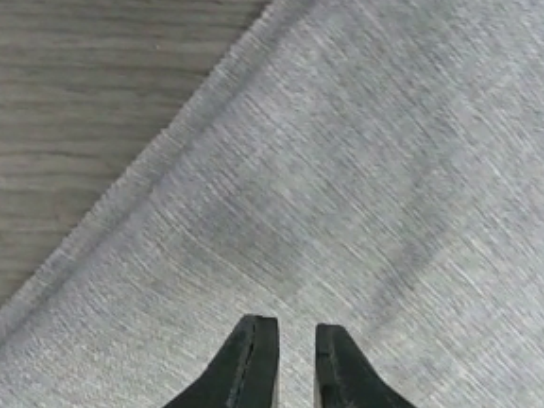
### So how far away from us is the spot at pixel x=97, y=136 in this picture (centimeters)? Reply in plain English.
Maybe 16.0 cm.

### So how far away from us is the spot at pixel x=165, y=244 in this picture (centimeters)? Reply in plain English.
Maybe 16.9 cm.

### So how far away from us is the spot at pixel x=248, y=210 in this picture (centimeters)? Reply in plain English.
Maybe 16.5 cm.

